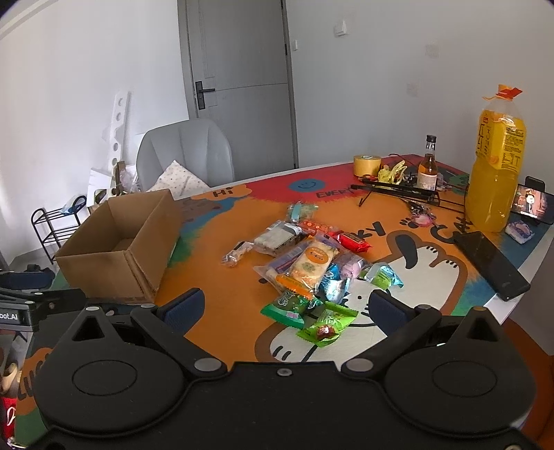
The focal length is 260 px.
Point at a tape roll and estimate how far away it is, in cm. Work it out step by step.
Location: (366, 165)
Edge pixels: (353, 166), (380, 167)
Size in the image = √((380 - 353)² + (167 - 166)²) = 27 px
Physical size ≈ 7.4 cm
Distance = focal length · physical size / size in the image = 260 · 7.4 / 27 = 71.3 cm
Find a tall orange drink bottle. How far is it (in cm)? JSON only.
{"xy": [495, 166], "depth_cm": 34.7}
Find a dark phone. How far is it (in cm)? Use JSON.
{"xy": [491, 264], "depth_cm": 31.9}
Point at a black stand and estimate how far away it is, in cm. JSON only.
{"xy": [398, 188], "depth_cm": 58.9}
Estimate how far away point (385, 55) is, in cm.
91.0
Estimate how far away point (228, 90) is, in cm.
181.4
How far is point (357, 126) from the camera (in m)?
1.315
